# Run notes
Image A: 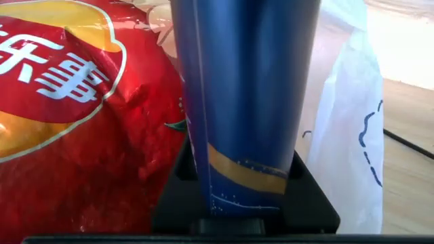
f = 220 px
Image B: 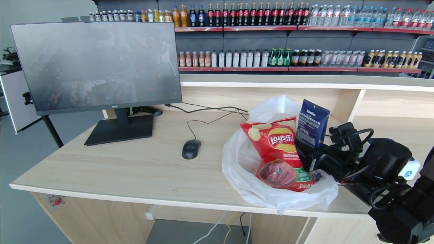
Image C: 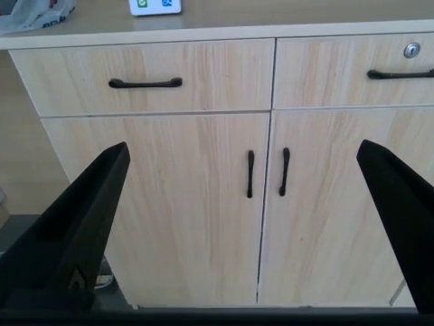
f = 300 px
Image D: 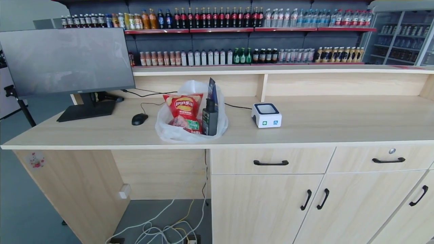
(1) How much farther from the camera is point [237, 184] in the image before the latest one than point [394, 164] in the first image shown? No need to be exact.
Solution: 43 centimetres
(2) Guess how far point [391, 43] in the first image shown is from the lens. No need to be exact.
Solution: 33 centimetres
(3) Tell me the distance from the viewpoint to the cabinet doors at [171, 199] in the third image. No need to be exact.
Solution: 68 centimetres
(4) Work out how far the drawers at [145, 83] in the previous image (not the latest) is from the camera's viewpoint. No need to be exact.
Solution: 49 centimetres
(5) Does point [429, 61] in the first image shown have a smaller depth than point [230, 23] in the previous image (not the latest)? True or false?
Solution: True
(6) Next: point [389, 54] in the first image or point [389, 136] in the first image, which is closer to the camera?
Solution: Point [389, 136] in the first image
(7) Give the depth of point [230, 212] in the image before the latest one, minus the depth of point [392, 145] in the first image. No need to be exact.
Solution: 46 centimetres
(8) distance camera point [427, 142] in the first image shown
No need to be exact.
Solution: 25 centimetres
